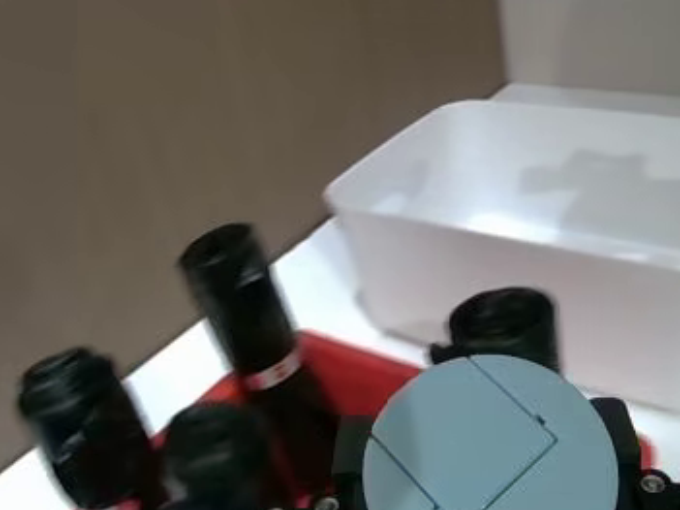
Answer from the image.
Along the camera's viewing axis, the spot at 494,429 is 6 inches out.
The distance between the lens and the spot at 270,14 is 26 inches.
Comparing the spot at 535,402 with the spot at 289,175, the nearer to the camera is the spot at 535,402.
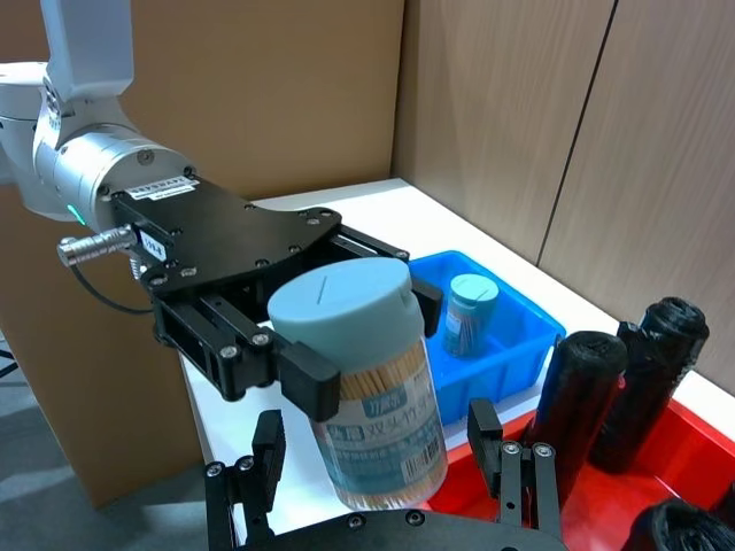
Along the camera's viewing axis, the spot at 363,185 is 35 inches out.
The distance between the lens and the spot at 213,488 is 5 inches.
Comparing the spot at 330,385 with the spot at 656,95, the nearer to the camera is the spot at 330,385.
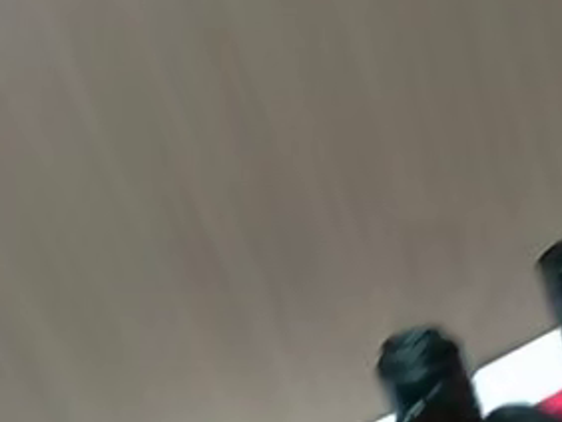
Along the camera's viewing axis, the spot at 319,106 is 20 inches out.
The distance between the lens and the spot at 397,54 is 20 inches.
Comparing the spot at 367,331 with the spot at 46,184, the nearer to the camera is the spot at 46,184.
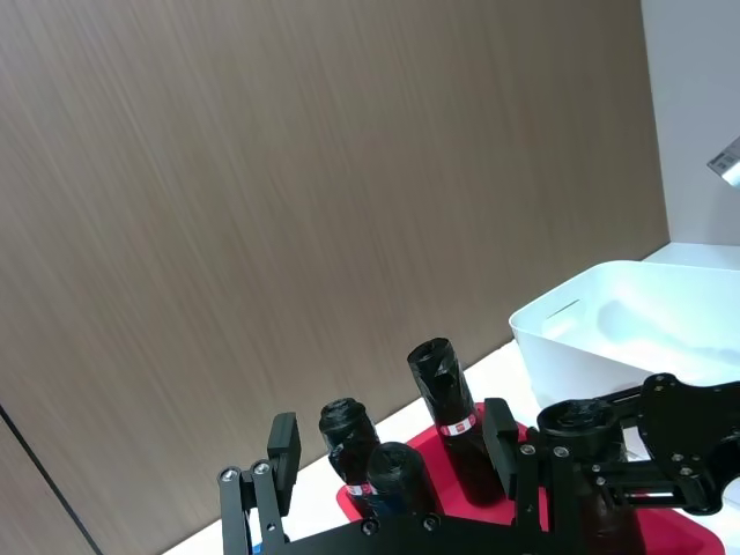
Along the camera's viewing axis, the spot at 556,156 is 28 inches out.
The distance between the lens and the spot at 319,319 is 22 inches.
Comparing the spot at 235,322 with the spot at 659,236, the nearer to the camera is the spot at 235,322.
